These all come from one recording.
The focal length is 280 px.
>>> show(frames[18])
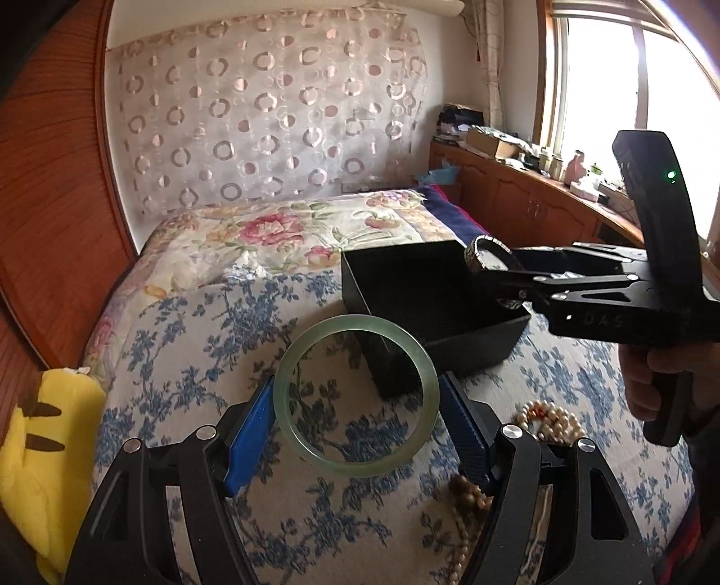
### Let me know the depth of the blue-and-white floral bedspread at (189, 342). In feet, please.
0.8 ft.

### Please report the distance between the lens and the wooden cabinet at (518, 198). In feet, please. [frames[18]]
4.4 ft.

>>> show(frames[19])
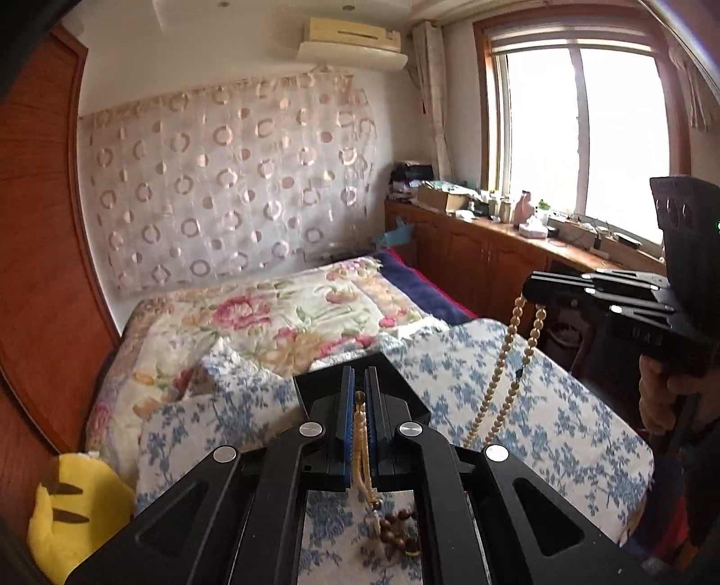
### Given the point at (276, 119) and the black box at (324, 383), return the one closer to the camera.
The black box at (324, 383).

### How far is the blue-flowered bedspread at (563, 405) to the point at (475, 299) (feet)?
4.7 ft.

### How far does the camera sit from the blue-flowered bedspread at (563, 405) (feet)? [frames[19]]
1.1 ft.

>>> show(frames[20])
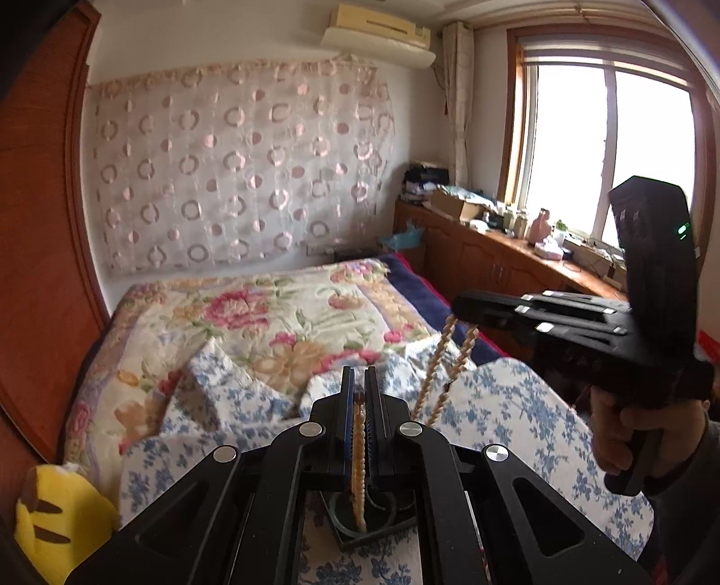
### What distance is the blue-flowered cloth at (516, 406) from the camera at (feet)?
1.2 ft.

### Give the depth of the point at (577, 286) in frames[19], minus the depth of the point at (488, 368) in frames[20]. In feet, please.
-1.0 ft.

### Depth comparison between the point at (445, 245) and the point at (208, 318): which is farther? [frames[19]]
The point at (445, 245).

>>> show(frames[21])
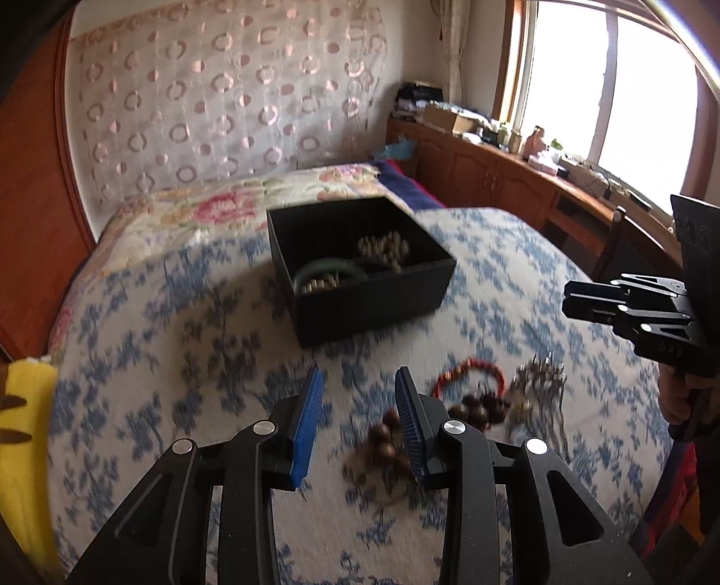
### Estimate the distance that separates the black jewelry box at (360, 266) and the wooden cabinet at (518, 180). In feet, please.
4.5 ft.

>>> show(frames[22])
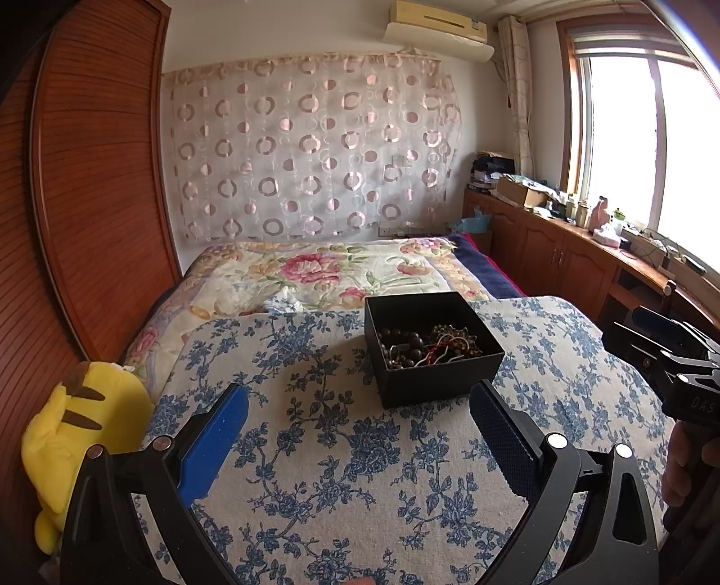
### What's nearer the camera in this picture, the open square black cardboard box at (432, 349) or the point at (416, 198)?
The open square black cardboard box at (432, 349).

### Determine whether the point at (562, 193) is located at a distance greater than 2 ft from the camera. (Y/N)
Y.

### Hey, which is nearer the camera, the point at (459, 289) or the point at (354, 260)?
The point at (459, 289).

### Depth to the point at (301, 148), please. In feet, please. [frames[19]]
5.9 ft.

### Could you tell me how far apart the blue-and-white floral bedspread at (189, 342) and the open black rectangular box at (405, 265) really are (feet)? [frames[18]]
0.8 ft.

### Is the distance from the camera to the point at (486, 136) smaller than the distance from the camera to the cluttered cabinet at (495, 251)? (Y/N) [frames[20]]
N.

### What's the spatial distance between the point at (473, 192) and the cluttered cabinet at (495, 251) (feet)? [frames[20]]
2.4 ft.

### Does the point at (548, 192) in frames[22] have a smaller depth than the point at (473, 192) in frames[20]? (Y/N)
Y.

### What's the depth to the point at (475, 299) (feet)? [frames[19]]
5.5 ft.

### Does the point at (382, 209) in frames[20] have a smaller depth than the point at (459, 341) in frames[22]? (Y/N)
N.

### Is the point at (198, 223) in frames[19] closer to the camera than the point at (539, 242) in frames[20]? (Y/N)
N.

